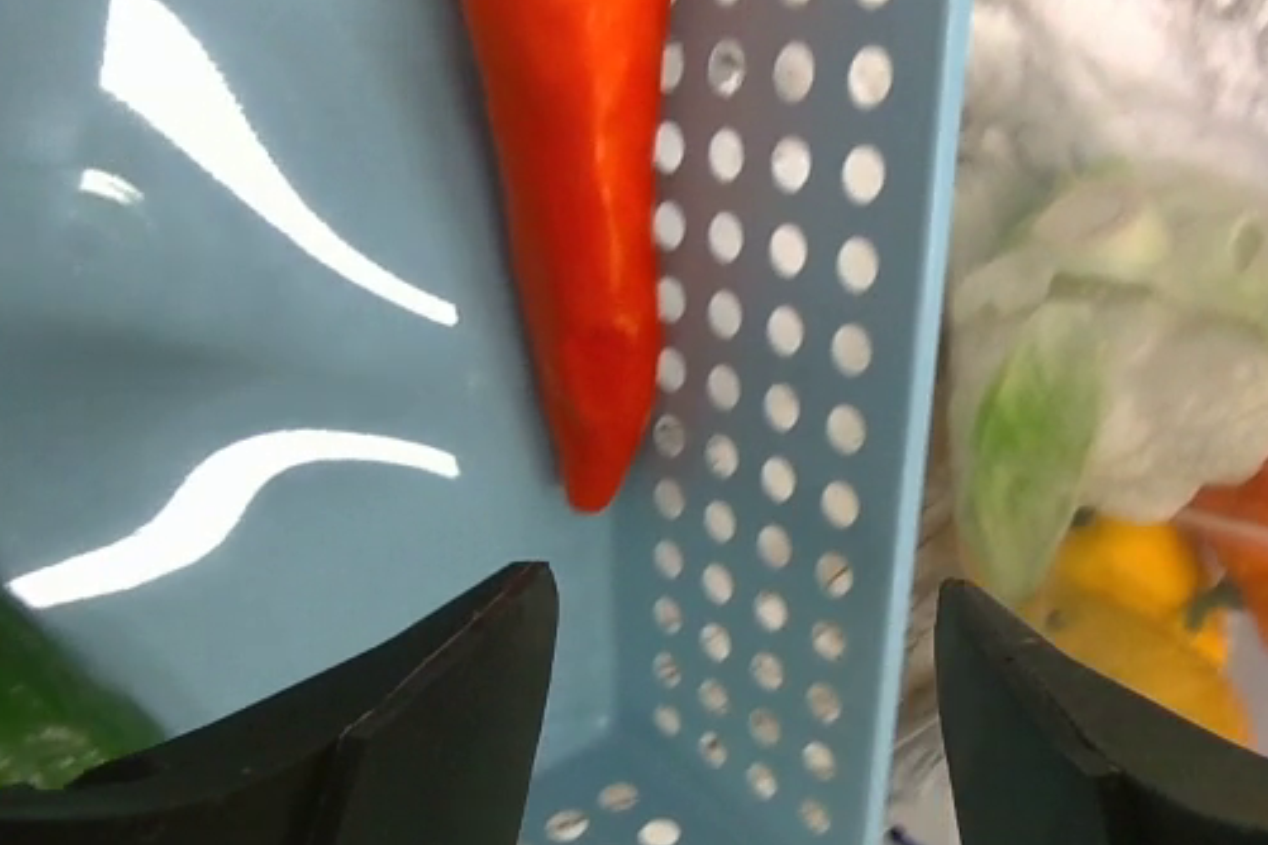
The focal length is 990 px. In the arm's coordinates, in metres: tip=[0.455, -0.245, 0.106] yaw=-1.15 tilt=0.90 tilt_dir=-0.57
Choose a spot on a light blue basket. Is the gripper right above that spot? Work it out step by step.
Light blue basket: pixel (251, 426)
Where the gripper would land: (446, 453)
Error right in the picture ~ -0.036 m
Error up in the picture ~ 0.016 m
Picture right, in the arm's axes = (cos(yaw), sin(yaw)) = (cos(-1.15), sin(-1.15)) = (0.408, -0.913)
Picture up, in the arm's axes = (-sin(yaw), cos(yaw)) = (0.913, 0.408)
Move = error right * picture right + error up * picture up = -0.036 * (0.408, -0.913) + 0.016 * (0.913, 0.408) = (0.000, 0.039) m
Goal = tip + move = (0.455, -0.245) + (0.000, 0.039) = (0.455, -0.206) m
Distance to move = sqrt(0.000**2 + 0.039**2) = 0.039 m
Lined up (within 0.02 m)? 0.039 >= 0.02, so no
